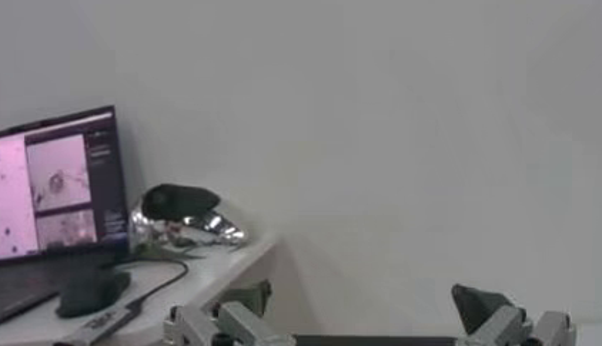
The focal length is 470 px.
The spot at (82, 276) or the spot at (12, 244), farther from camera? The spot at (12, 244).
The spot at (344, 187) or the laptop at pixel (39, 191), farther from camera? The laptop at pixel (39, 191).
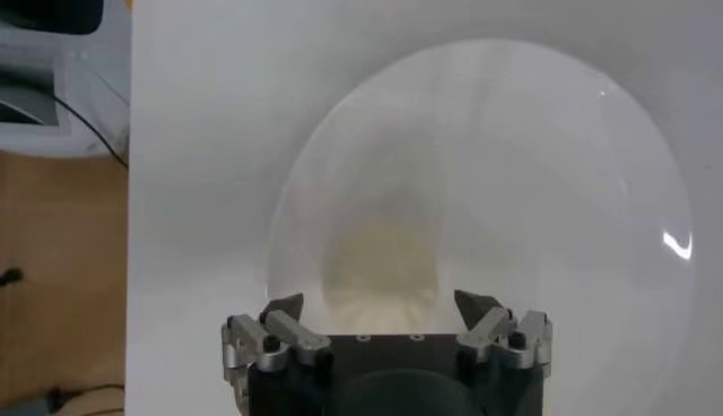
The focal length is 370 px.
The spot at (700, 294) or the baozi at pixel (380, 266), farther from camera? The spot at (700, 294).
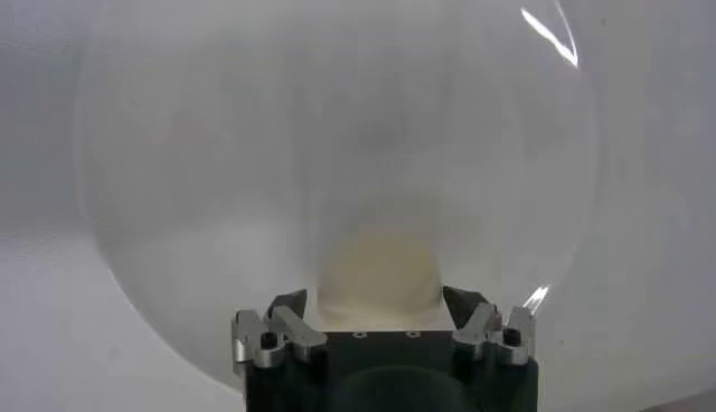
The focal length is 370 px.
The spot at (109, 387) or the spot at (666, 250), farther from camera? The spot at (666, 250).
